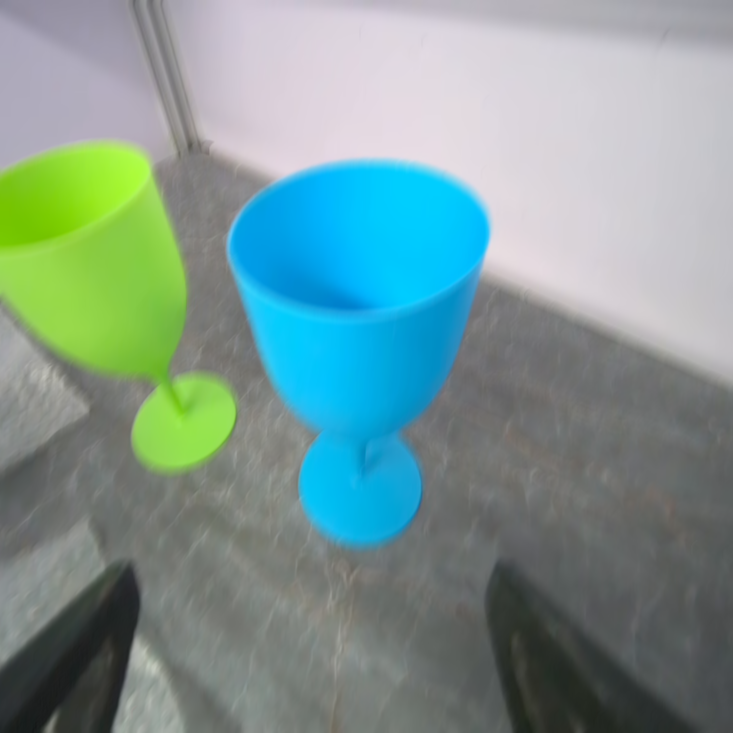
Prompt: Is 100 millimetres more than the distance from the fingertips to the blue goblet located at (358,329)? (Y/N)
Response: Y

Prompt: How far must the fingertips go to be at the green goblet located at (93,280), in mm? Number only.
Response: 134

